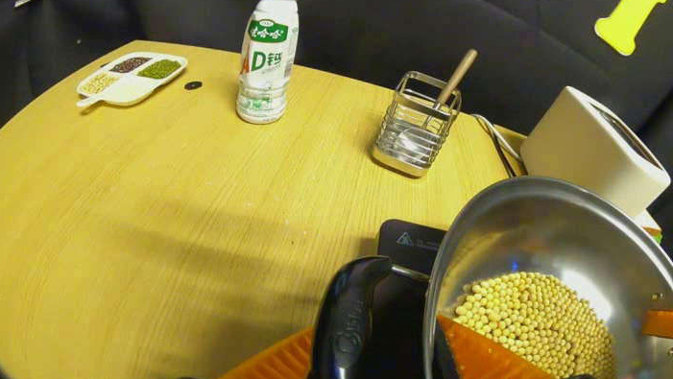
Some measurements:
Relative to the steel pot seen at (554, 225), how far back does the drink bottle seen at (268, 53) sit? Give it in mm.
The gap is 96 millimeters.
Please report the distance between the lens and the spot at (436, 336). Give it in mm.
Somewhere near 108 millimeters.
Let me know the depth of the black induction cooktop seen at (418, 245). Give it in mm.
It's roughly 215 millimeters from the lens.
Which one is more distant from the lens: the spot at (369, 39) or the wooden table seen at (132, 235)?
That would be the spot at (369, 39).
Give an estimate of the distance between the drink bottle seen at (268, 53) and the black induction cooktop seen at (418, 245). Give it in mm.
It's about 273 millimeters.
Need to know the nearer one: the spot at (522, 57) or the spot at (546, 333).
Looks like the spot at (546, 333).
